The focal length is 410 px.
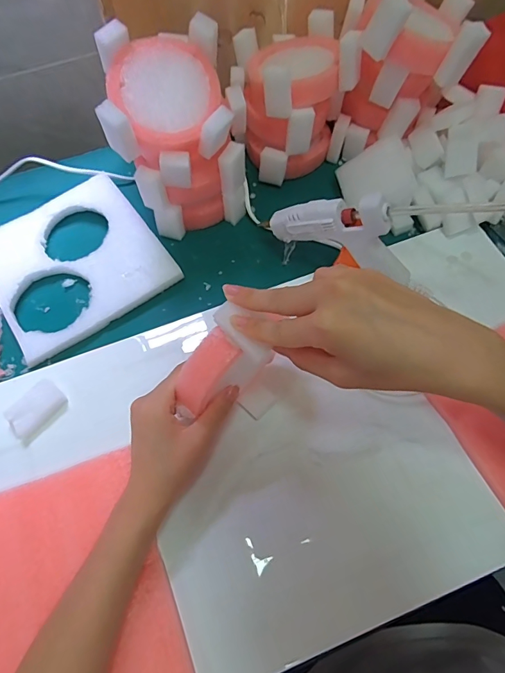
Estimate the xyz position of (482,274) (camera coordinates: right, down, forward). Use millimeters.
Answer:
(238, -64, 427)

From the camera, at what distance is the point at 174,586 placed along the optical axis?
0.309 m

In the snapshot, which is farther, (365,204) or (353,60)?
(353,60)

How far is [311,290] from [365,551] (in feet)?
0.736

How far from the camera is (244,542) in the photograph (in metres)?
0.325

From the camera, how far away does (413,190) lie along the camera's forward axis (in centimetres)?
44.5

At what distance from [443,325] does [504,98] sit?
385mm

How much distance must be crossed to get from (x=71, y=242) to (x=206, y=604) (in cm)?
39.7

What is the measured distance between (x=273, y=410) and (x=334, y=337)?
0.176 meters

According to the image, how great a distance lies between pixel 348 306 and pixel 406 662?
1.363ft

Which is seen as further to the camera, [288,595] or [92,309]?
[92,309]

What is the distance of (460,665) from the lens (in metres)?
0.390

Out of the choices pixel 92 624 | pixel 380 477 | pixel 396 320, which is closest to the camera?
pixel 396 320

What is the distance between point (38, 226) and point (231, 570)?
0.409 meters

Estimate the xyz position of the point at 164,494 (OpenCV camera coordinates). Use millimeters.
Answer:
(-63, 113, 288)

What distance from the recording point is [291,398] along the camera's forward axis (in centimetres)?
36.7

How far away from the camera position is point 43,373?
375mm

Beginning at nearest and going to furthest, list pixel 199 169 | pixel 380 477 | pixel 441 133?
pixel 380 477
pixel 199 169
pixel 441 133

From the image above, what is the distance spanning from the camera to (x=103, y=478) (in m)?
0.334

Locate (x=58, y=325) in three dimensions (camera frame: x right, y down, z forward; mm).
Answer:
(-196, -11, 406)

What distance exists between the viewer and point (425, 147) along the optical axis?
1.498 ft

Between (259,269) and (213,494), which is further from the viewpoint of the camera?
(259,269)

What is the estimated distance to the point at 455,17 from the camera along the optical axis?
0.416 meters
